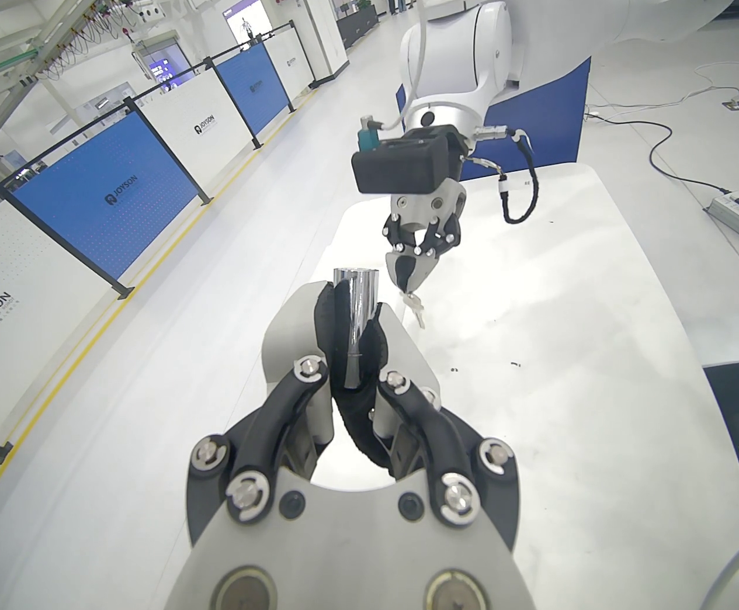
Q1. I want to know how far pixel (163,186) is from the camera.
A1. About 9.0 feet.

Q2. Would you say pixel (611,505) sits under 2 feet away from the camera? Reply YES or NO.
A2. YES.

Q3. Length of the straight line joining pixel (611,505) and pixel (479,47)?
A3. About 1.5 feet.

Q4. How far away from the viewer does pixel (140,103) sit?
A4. About 8.4 feet.

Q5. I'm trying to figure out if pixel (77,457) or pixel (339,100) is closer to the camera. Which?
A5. Pixel (77,457).

